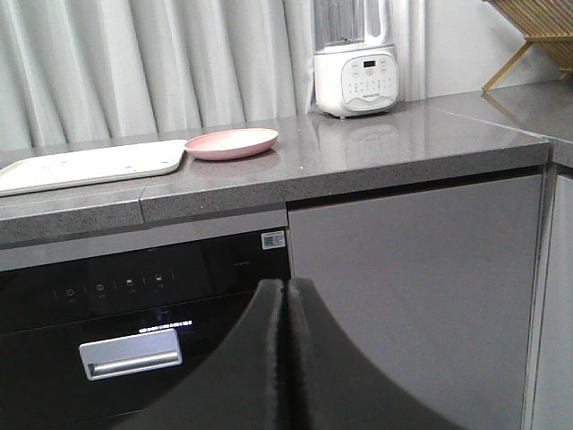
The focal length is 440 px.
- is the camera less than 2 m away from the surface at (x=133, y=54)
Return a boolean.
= True
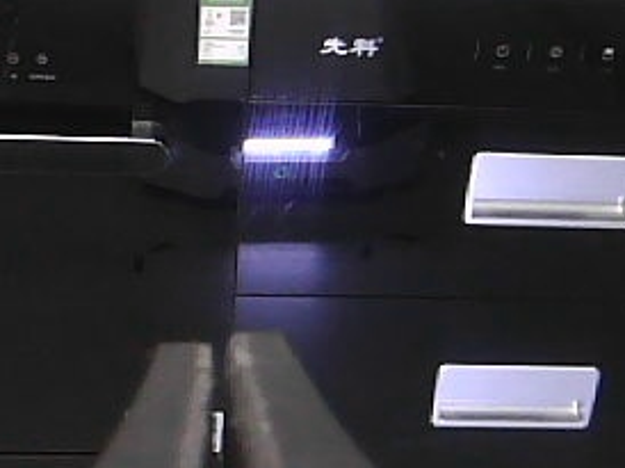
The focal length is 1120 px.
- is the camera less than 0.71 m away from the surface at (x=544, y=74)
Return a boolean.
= False
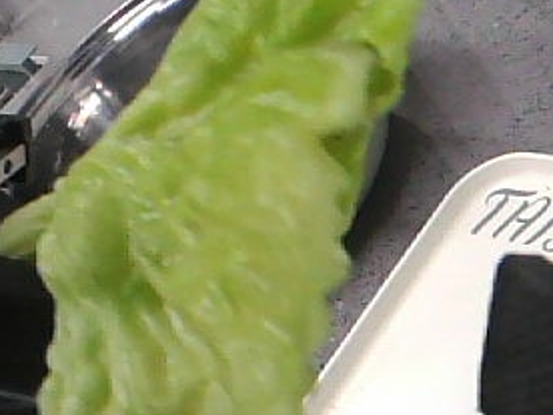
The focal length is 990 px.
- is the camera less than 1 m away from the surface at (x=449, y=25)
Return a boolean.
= True
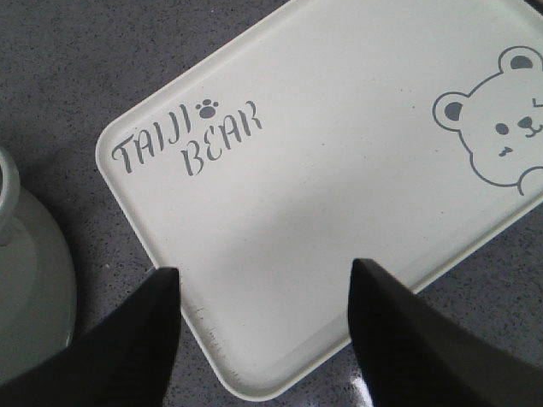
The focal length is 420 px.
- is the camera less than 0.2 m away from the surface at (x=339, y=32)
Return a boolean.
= False
